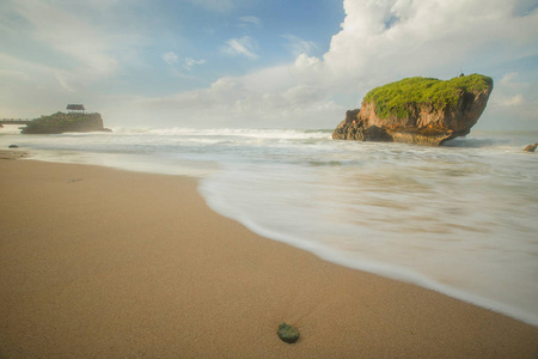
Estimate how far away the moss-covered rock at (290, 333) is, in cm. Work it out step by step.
Edge pixels: (276, 333), (300, 333)
True size: about 10.5 cm
Size in the image = 300 - 276 = 24 px
Focal length: about 230 px
Depth = focal length * true size / size in the image = 230 * 10.5 / 24 = 100.6 cm
